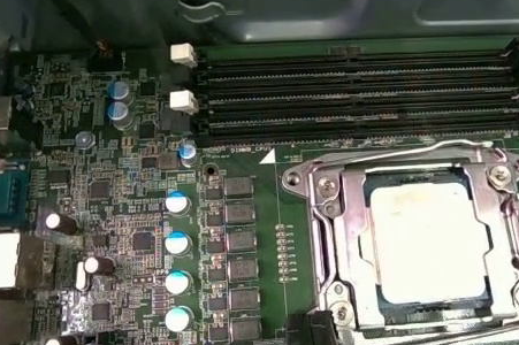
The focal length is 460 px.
the metal-framed socket depth (from camera): 6.9 inches
the cpu width, estimated: 1.8 inches
the green motherboard depth (from camera): 7.0 inches
sensor-to-cpu distance: 6.7 inches
Euclidean distance the metal-framed socket at (318, 219) to the cpu at (427, 235): 1.6 inches
